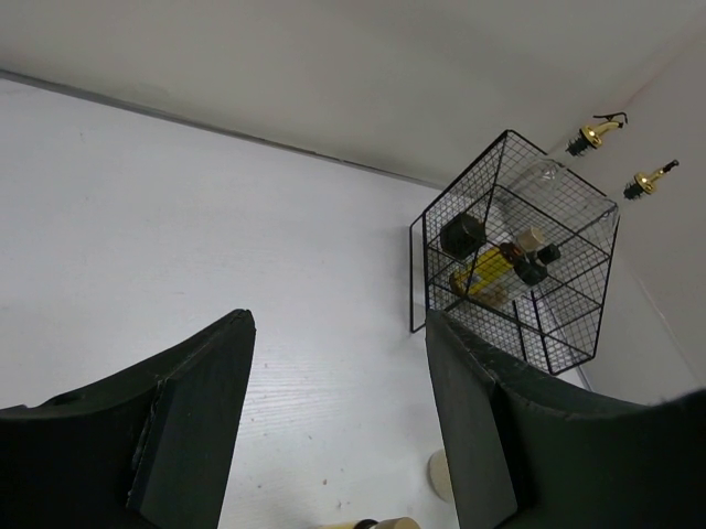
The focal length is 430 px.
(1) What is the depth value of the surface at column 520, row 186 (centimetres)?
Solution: Looks like 61.2 cm.
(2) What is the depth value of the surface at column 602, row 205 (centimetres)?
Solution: Looks like 66.9 cm.
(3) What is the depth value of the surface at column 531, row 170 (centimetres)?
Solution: Looks like 61.2 cm.
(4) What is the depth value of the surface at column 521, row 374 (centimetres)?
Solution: Looks like 8.8 cm.
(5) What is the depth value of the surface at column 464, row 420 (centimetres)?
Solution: Looks like 9.9 cm.
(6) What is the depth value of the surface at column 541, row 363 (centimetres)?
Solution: Looks like 74.3 cm.
